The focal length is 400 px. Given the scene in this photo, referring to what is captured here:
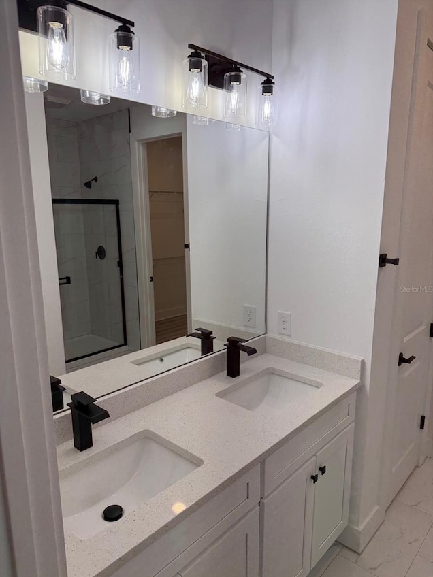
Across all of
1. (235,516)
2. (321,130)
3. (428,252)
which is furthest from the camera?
(428,252)

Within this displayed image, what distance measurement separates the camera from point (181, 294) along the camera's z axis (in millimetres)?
1738

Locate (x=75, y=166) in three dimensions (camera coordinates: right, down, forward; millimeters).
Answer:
(-453, -392, 1280)

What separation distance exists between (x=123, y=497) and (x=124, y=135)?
1.20 meters

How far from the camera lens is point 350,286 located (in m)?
1.74

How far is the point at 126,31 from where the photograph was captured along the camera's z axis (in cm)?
127

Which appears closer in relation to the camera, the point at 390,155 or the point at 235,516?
the point at 235,516

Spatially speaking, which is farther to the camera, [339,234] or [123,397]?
[339,234]

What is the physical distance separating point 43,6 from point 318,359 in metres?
1.67

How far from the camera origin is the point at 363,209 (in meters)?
1.65

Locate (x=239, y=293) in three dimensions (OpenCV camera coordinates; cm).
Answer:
(12, 3, 202)

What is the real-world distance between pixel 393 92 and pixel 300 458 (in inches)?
56.5

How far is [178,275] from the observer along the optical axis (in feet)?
5.64

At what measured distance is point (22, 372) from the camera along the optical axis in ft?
1.58

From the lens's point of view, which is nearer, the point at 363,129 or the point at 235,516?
the point at 235,516

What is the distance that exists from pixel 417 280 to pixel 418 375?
608 mm

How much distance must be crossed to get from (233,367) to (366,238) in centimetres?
80

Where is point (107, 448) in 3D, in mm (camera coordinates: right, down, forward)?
(-339, 498, 1243)

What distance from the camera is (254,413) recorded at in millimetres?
1484

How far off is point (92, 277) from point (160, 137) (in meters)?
0.61

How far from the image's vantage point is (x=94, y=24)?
49.2 inches

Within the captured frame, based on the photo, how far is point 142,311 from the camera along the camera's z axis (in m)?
1.57

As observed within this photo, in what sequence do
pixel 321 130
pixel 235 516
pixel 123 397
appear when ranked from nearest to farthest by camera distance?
pixel 235 516
pixel 123 397
pixel 321 130
